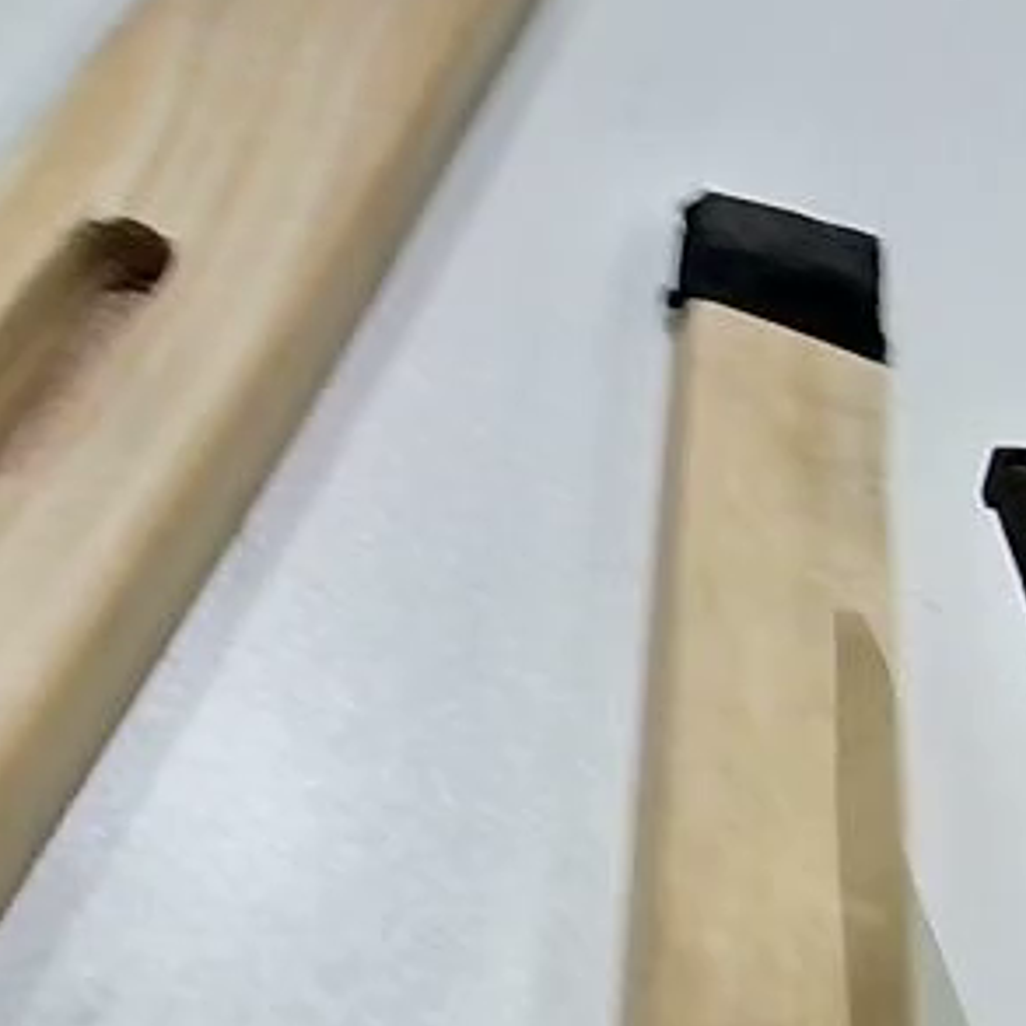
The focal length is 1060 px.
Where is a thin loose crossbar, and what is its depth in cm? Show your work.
Location: (775, 544)
Endpoints: (649, 684), (894, 684)
Size in the image = 894 - 649 = 245 px
Real size: about 2.5 cm
Depth = focal length * real size / size in the image = 1060 * 2.5 / 245 = 10.8 cm
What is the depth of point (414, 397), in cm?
12.9
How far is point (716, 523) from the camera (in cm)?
11.8
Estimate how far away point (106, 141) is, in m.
0.121
